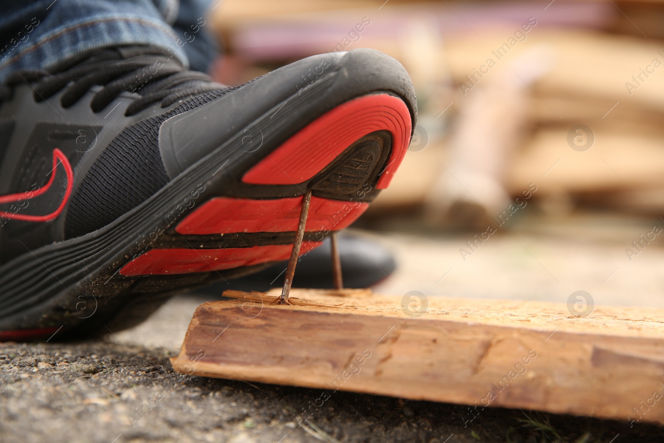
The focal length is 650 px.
| camera range to point (120, 219) | 27.3cm |
| camera range to point (462, 354) | 24.4cm |
| camera range to the sneaker at (318, 268) | 40.2cm |
| camera range to point (206, 148) | 26.0cm |
| camera range to point (290, 342) | 25.7cm |
| the sneaker at (318, 268) to point (120, 219) dist | 15.5cm |
